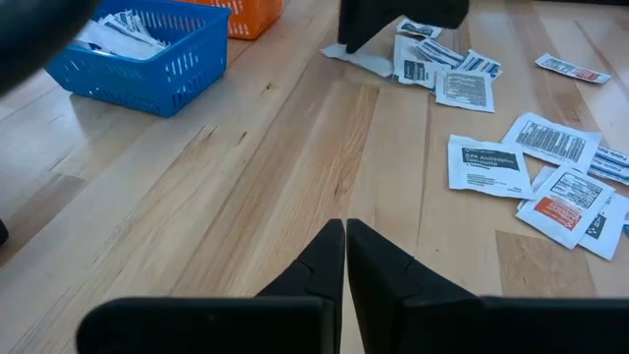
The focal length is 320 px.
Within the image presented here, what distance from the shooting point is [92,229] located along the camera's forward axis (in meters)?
0.19

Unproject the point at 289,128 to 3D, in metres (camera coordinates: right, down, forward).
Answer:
(-0.022, -0.041, 0.256)

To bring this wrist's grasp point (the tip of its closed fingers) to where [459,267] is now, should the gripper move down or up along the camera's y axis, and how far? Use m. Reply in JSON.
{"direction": "down", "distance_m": 0.028}

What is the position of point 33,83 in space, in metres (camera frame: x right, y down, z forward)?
(-0.278, -0.095, 0.310)

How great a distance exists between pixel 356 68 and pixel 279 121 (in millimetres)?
113

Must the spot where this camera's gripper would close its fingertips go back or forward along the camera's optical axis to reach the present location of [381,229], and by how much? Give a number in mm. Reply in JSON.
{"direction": "forward", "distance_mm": 77}

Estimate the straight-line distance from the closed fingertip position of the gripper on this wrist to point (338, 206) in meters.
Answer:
0.09

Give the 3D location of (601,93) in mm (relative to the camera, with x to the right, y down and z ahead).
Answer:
(257, -78, 284)

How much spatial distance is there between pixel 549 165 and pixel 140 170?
287 millimetres

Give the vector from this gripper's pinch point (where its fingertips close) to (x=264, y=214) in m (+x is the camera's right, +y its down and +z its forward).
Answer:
(-0.042, 0.002, 0.086)

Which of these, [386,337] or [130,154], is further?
[130,154]

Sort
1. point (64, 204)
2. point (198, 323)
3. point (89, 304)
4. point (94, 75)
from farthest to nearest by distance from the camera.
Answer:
point (94, 75) > point (64, 204) > point (89, 304) > point (198, 323)

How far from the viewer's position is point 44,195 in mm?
209

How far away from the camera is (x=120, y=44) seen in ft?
0.89

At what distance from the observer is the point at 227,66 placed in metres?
0.33

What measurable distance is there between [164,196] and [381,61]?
247mm

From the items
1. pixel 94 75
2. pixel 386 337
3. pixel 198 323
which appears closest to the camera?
pixel 198 323

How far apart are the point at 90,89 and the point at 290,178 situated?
20.6 cm

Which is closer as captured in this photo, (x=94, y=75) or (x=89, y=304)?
(x=89, y=304)

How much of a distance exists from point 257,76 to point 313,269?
0.918 feet

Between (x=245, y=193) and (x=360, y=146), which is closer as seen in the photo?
(x=245, y=193)

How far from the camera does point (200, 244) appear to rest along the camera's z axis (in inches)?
7.13

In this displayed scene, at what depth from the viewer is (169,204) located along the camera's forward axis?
0.663 ft

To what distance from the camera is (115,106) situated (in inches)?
11.05

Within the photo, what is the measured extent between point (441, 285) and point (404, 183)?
0.15 m

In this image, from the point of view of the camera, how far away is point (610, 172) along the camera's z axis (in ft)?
0.70

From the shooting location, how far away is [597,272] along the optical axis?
16.5cm
